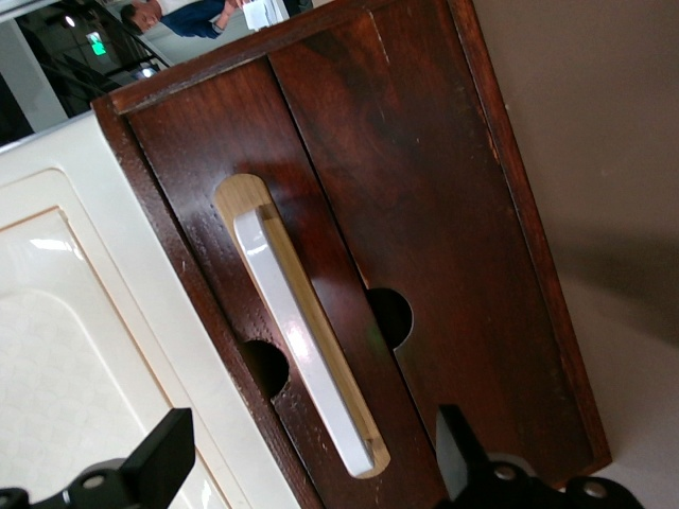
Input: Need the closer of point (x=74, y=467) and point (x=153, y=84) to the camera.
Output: Point (x=153, y=84).
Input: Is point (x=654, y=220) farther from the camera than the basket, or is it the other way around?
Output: No basket in view, so I can't say.
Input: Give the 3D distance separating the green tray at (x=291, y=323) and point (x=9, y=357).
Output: This image doesn't seem to have a green tray in it.
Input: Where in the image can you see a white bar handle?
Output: (x=302, y=350)
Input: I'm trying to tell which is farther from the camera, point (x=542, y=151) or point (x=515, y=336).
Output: Point (x=515, y=336).
